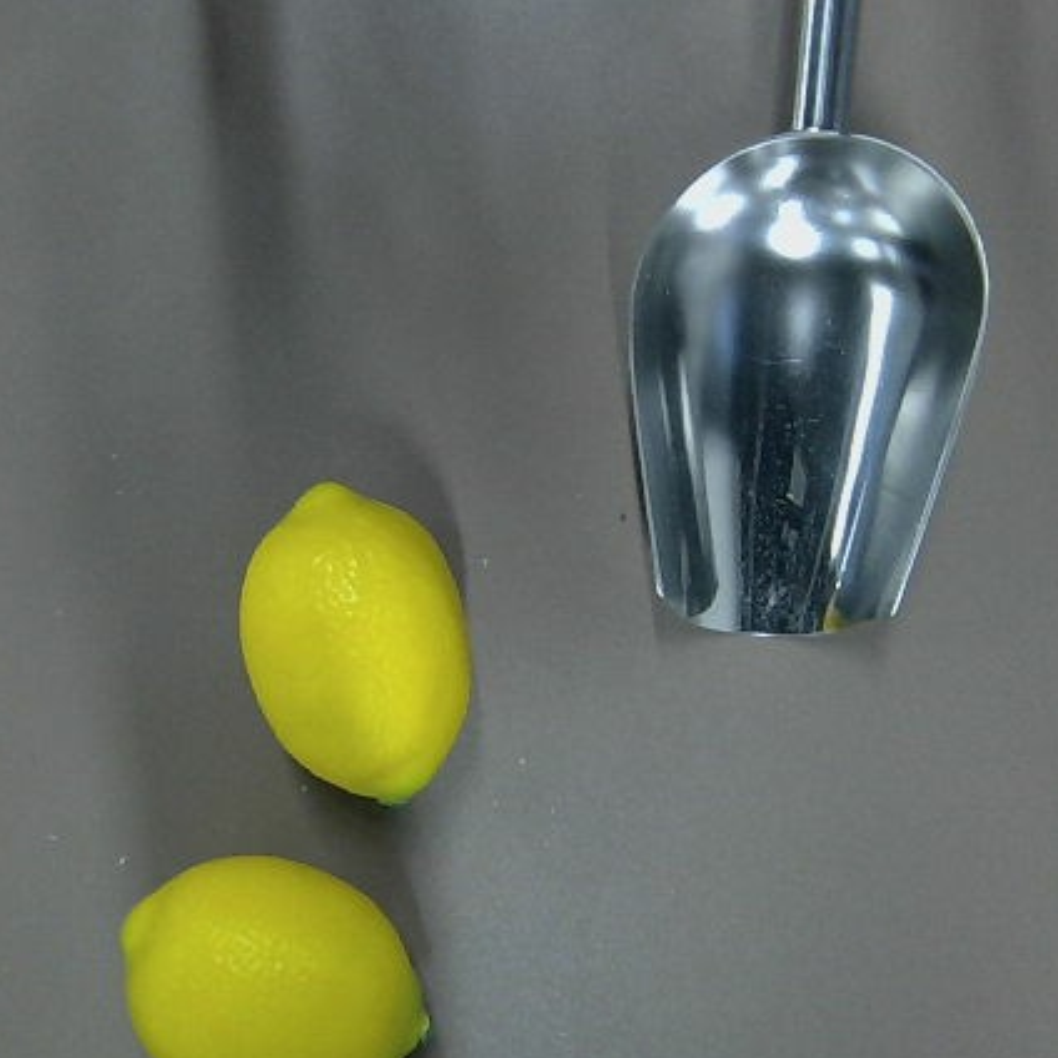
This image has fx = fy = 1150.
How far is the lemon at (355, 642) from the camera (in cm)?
32.1
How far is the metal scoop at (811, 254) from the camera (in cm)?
31.1
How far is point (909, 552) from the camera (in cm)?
33.7
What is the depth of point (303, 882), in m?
0.339
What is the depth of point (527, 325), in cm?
36.7
